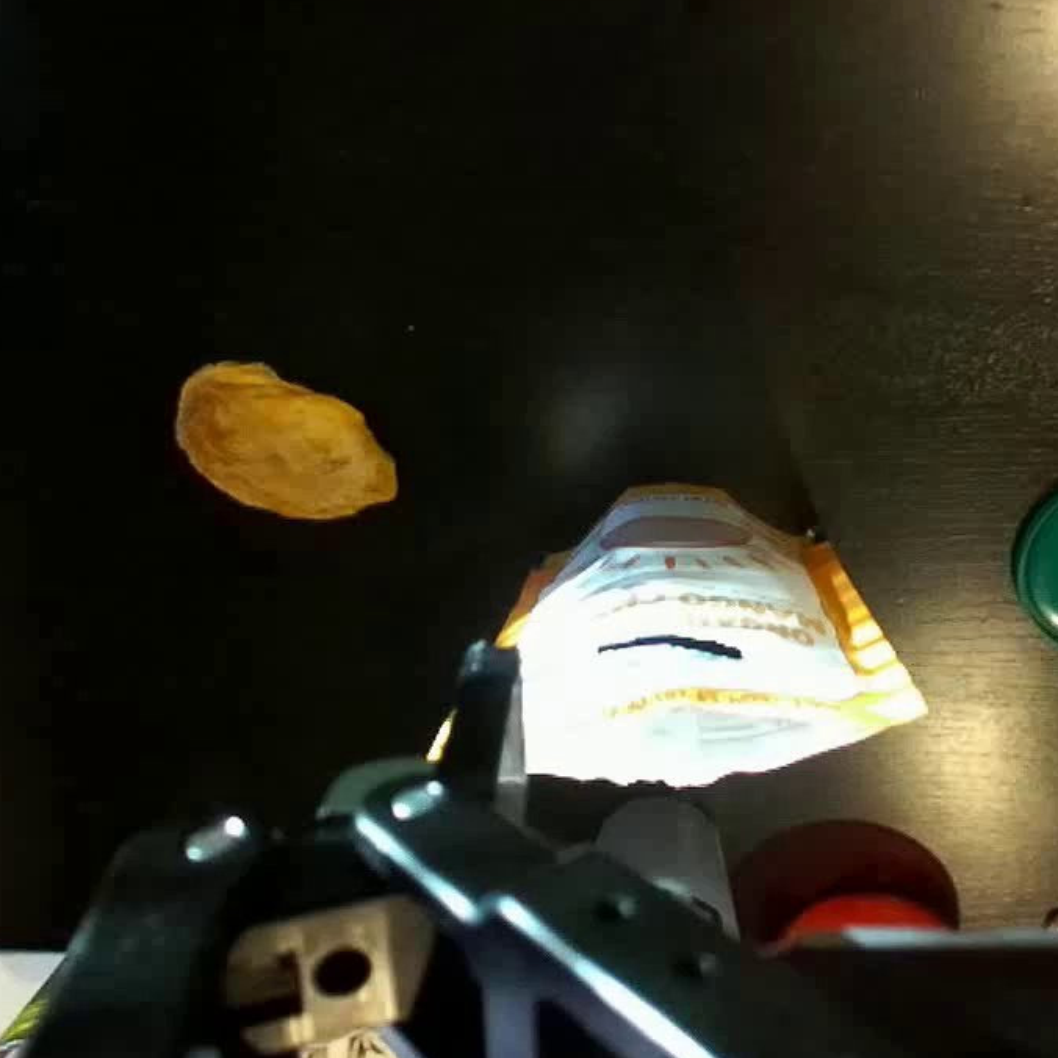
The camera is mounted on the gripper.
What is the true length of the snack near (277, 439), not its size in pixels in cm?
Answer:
9.7 cm.
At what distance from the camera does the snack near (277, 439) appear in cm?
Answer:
48.6 cm.
